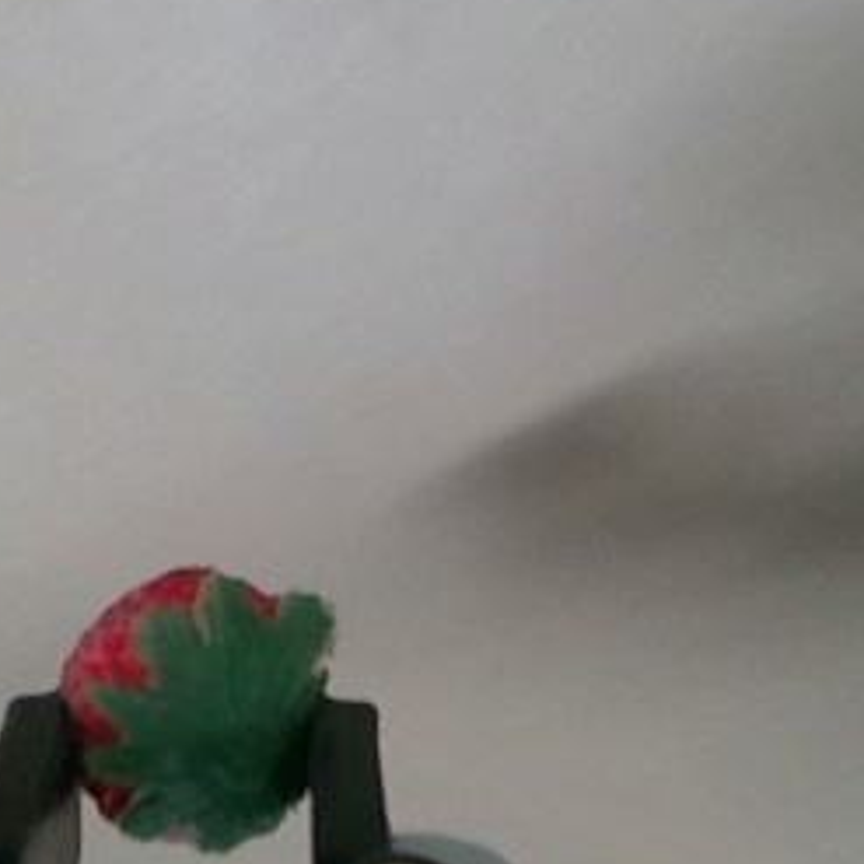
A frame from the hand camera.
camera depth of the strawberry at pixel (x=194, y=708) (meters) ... 0.149
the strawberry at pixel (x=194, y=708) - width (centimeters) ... 2.8
